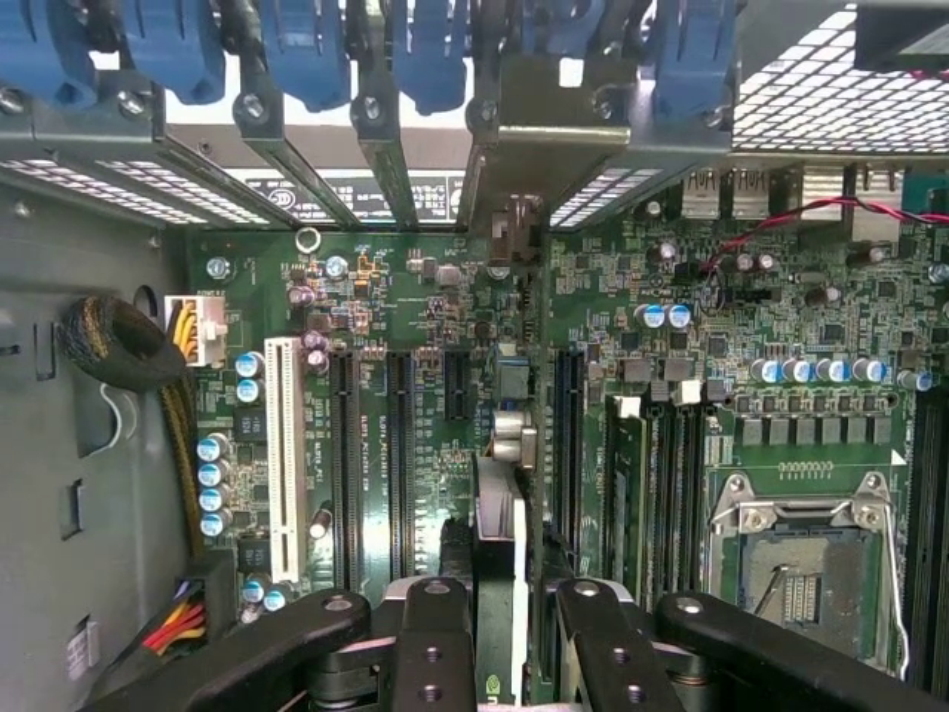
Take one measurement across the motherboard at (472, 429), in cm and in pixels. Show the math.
True size ~ 27.6 cm
Opposite edges: (199, 417), (913, 449)
Size in the image = sqrt((913 - 199)**2 + (449 - 417)**2) = 715 px
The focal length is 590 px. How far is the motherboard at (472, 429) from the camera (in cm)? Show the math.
Distance = focal length * true size / size in the image = 590 * 27.6 / 715 = 22.8 cm
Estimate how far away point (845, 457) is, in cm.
22.7
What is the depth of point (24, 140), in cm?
10.0
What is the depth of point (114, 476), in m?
0.174
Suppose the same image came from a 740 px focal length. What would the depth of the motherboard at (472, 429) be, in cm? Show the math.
Distance = focal length * true size / size in the image = 740 * 27.6 / 715 = 28.6 cm
